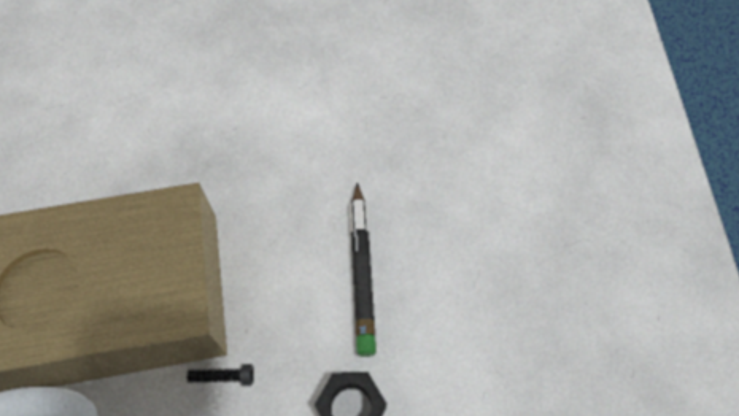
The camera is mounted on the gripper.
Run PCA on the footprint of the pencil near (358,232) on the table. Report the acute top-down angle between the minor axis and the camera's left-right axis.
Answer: 3°
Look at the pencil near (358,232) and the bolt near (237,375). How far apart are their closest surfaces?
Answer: 4.5 cm
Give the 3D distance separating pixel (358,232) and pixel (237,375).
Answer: 8.3 cm
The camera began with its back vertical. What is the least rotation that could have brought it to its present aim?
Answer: 63°
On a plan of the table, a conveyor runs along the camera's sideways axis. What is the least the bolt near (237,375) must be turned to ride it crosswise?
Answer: 89°
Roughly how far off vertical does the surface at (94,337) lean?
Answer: 90°
